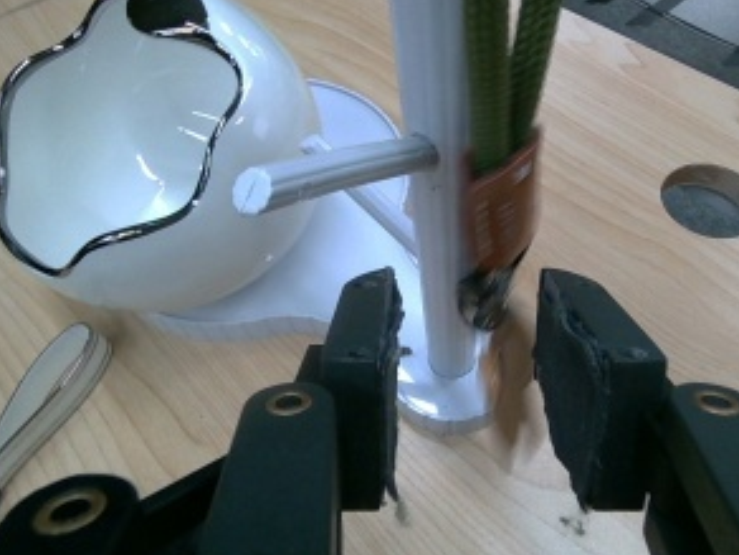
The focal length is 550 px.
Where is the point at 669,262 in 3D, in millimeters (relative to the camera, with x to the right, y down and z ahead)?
(144, -7, 250)

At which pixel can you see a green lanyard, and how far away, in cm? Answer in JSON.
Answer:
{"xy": [509, 59], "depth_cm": 10.6}

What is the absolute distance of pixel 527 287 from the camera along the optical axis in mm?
253

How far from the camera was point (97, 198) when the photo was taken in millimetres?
279

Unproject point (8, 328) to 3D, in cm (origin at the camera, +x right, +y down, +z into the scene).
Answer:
(-17.5, 2.5, 28.5)

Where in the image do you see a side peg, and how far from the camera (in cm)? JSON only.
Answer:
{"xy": [332, 173], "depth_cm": 9.5}

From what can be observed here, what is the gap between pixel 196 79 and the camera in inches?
10.10

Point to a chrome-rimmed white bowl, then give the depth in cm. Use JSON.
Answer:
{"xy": [145, 148], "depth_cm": 28.8}

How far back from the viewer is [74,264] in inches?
7.65

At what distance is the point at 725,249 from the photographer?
0.816 ft

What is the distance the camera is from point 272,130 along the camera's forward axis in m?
0.198

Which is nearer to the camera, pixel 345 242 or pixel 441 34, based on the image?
pixel 441 34

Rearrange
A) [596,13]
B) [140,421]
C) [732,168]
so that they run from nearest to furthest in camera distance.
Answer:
1. [140,421]
2. [732,168]
3. [596,13]

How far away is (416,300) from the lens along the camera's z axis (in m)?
0.244

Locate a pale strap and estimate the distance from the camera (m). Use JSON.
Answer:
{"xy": [44, 391], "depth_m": 0.245}

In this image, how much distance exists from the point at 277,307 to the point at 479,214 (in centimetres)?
14.6

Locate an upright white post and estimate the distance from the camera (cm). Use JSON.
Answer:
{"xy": [434, 135], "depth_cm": 11.9}

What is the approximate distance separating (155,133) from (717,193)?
0.292 m

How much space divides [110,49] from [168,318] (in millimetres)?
121

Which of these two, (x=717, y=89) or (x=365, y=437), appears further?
(x=717, y=89)

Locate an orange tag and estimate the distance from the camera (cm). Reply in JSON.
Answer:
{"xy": [502, 211], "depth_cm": 12.4}

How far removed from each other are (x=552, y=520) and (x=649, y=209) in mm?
162

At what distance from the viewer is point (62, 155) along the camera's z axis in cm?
26.7
